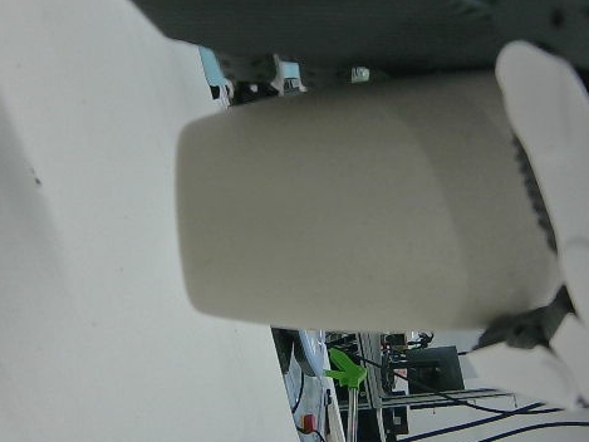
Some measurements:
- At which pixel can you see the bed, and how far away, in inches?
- This photo doesn't show any bed.
- Depth of the surface at column 328, row 298 from the viewer in inches? Round it. Answer in a sentence.
- The camera depth at the surface at column 328, row 298 is 5 in.
- what's the real distance the surface at column 141, row 368 to the table @ column 74, row 280
[inches] Round it. Answer in a sentence.
- The distance from the surface at column 141, row 368 to the table @ column 74, row 280 is 4 in.
- Give the depth of the surface at column 384, row 118 relative to the camera. [inches] Round it. Answer in a sentence.
- The depth of the surface at column 384, row 118 is 4 in.
